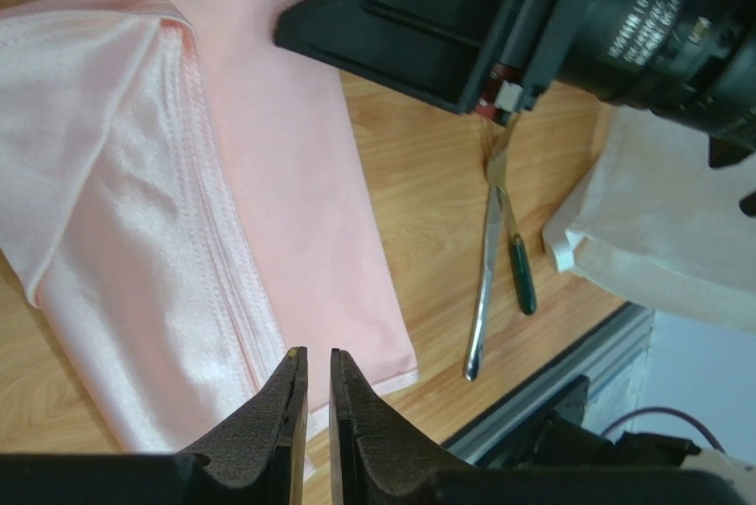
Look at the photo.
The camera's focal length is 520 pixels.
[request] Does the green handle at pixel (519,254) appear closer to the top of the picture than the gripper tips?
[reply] Yes.
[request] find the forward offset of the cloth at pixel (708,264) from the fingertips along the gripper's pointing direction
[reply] Approximately 181 mm.
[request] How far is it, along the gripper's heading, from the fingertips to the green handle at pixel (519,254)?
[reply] Approximately 207 mm.
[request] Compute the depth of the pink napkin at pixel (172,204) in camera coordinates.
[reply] Approximately 221 mm.
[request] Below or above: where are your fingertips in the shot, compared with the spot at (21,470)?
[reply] Above.
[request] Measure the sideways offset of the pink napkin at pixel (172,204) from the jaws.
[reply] Left by 63 mm.
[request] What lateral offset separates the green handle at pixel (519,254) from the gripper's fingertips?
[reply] Right by 154 mm.
